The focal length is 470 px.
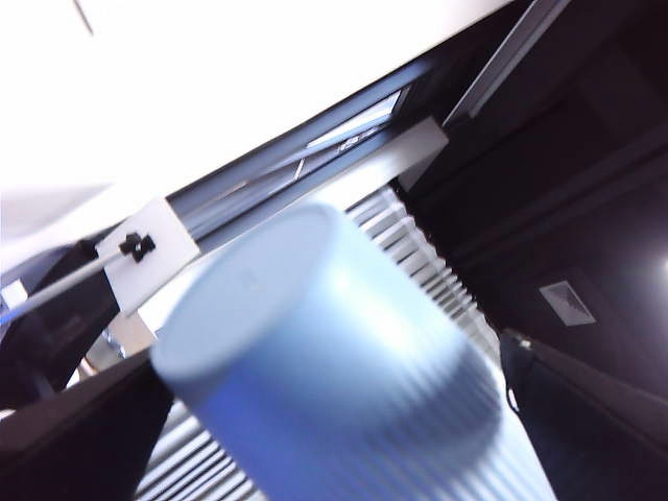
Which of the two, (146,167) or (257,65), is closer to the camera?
(257,65)

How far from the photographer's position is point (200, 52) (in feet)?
3.06

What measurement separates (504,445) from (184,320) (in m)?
0.08

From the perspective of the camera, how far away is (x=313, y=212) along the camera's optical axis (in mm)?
112

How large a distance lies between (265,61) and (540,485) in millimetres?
1092

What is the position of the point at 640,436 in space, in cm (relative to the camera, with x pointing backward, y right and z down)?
(-7.5, 4.7, 2.9)

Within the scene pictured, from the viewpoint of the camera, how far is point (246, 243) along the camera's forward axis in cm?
12.0

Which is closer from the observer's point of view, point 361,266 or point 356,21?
point 361,266

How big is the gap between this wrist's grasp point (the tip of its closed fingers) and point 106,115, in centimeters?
98.1

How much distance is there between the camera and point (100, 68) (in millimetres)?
832

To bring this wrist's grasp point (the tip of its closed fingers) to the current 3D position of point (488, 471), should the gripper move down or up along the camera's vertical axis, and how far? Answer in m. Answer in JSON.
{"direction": "down", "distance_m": 0.019}

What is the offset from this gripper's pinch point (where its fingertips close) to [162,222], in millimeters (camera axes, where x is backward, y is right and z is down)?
(-996, -426, -94)

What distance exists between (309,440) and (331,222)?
46 millimetres

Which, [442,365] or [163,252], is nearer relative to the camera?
[442,365]

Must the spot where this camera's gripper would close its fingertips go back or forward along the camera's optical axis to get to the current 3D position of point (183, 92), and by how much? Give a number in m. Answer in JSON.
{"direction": "forward", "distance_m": 0.877}

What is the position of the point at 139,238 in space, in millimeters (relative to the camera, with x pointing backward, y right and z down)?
(-1128, -480, -30)

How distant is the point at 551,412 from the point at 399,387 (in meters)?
0.03

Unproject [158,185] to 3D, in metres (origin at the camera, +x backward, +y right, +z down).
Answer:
(-1.310, -0.505, -0.182)

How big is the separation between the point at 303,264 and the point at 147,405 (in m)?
0.04

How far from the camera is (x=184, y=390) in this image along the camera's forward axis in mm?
96

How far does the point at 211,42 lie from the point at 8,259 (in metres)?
0.80

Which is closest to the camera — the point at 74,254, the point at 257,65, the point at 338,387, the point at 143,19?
the point at 338,387

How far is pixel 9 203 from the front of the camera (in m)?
1.02

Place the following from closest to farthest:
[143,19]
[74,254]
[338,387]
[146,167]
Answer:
[338,387] → [143,19] → [146,167] → [74,254]

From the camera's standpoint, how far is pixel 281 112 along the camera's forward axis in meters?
1.32

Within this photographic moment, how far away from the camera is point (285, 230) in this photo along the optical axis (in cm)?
11.3

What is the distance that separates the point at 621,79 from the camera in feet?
6.70
